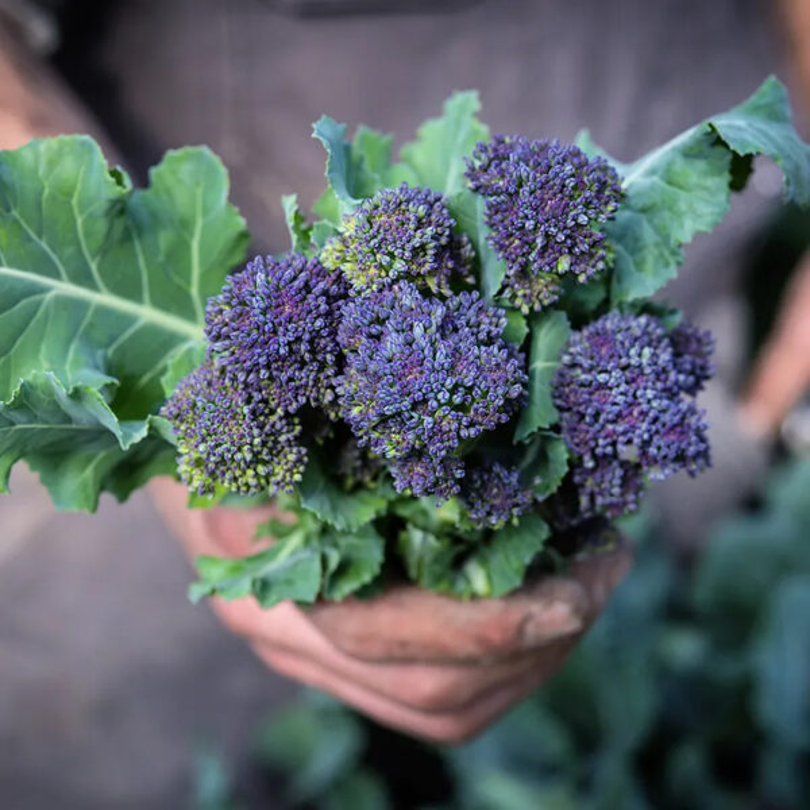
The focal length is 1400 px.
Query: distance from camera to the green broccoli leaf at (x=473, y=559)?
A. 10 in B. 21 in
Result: B.
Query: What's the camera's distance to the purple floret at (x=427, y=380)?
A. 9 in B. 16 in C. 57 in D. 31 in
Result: B.
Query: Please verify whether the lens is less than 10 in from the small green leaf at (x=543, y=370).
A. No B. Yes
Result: A.
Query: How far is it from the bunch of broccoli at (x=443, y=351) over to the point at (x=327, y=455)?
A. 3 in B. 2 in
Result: A.
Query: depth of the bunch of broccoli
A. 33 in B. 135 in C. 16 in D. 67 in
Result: C.
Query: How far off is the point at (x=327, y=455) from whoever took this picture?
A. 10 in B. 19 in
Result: B.
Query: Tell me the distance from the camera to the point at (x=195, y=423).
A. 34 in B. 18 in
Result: B.
